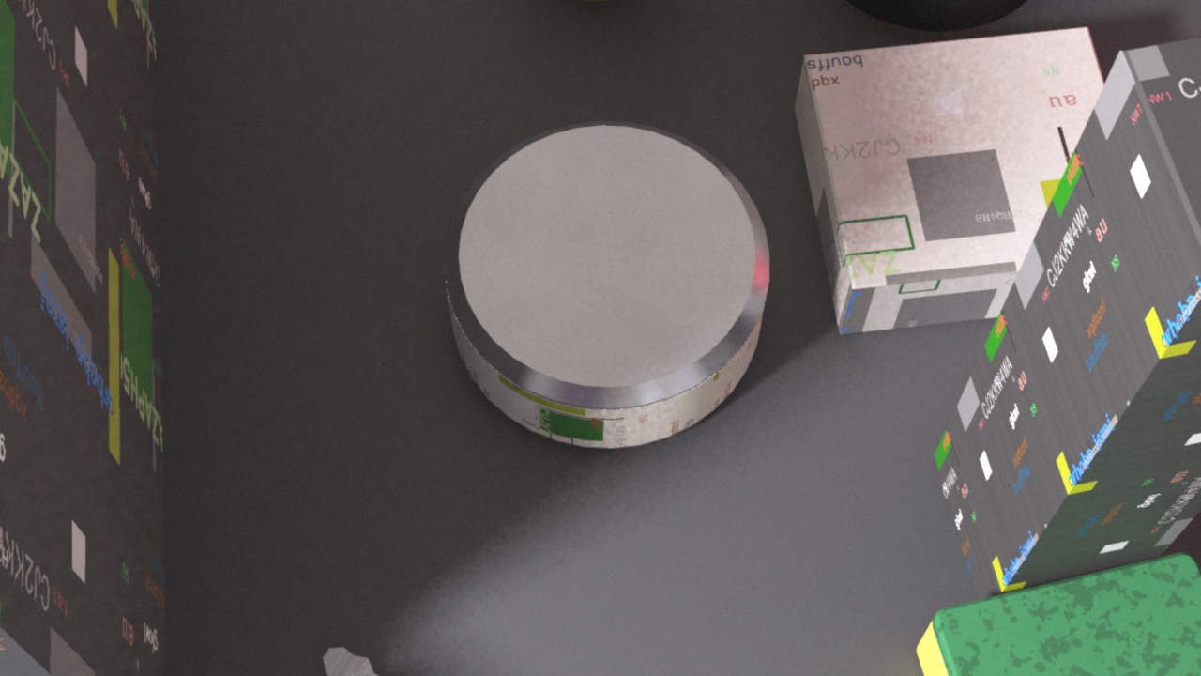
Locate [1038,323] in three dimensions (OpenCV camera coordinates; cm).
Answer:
(9.1, -0.3, 37.1)

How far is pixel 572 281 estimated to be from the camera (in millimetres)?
457

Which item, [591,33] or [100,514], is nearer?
[100,514]

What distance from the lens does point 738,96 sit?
0.52 m

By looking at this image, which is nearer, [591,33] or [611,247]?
[611,247]

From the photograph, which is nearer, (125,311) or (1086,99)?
(125,311)

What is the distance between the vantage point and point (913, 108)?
0.49 meters

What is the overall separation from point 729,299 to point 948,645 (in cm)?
10.2

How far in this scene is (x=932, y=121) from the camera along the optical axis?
1.594 feet

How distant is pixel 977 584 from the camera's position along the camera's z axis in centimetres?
45.4

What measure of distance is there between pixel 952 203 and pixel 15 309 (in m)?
0.25

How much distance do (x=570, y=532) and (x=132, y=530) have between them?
0.364 feet

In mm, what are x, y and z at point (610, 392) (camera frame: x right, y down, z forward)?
(2, 14, 445)

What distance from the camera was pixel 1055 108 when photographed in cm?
48.8

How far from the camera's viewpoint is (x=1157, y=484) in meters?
0.38

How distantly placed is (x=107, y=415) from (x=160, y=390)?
67 millimetres

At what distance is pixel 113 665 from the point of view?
39.2 cm
